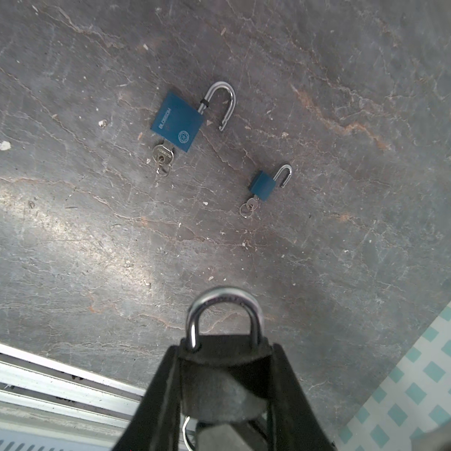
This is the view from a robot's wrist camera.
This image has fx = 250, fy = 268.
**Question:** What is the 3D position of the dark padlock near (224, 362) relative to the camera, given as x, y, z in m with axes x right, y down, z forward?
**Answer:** (0.001, 0.044, 0.083)

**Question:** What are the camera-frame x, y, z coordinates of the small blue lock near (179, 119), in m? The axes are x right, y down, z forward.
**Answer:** (-0.036, -0.081, 0.221)

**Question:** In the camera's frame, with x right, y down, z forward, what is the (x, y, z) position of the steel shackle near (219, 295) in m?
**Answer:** (0.000, 0.026, 0.091)

